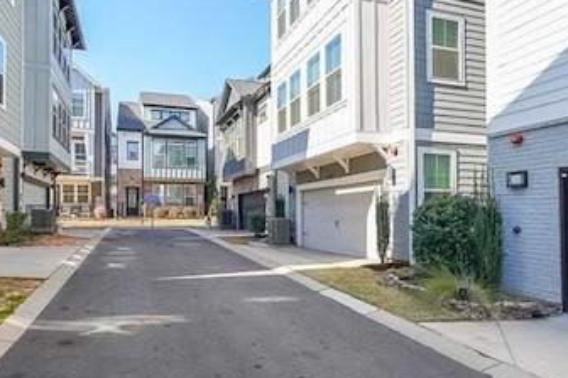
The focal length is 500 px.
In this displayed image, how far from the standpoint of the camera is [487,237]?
839 centimetres

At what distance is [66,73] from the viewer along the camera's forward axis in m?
22.3

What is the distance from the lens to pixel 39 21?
17.3m

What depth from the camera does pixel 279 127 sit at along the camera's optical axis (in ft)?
54.0

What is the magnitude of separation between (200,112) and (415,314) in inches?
1541

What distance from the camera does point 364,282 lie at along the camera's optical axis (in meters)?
9.22

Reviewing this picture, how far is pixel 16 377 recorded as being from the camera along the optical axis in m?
4.18

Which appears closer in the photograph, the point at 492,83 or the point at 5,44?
the point at 492,83

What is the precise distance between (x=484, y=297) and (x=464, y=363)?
272 centimetres

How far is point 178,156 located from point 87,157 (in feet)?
24.5

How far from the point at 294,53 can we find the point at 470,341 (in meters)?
11.3

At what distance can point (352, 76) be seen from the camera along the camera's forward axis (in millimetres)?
11599

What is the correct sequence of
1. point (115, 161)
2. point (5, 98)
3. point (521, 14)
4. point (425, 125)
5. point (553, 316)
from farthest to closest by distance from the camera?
point (115, 161) → point (5, 98) → point (425, 125) → point (521, 14) → point (553, 316)

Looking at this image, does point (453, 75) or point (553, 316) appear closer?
point (553, 316)

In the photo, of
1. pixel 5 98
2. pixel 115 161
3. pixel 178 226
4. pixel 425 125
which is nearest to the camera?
pixel 425 125

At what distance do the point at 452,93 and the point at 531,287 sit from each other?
509 cm

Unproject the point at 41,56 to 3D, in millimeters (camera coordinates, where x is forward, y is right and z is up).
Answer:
(17259, -8492, 4618)

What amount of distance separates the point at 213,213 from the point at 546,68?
2850 centimetres

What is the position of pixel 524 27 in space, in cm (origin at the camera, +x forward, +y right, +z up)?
(819, 372, 250)

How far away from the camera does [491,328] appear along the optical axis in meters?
6.24

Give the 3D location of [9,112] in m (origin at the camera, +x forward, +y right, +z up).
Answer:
(13.85, -7.77, 2.16)

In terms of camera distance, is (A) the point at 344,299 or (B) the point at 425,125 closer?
(A) the point at 344,299

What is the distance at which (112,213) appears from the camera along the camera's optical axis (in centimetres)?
3994
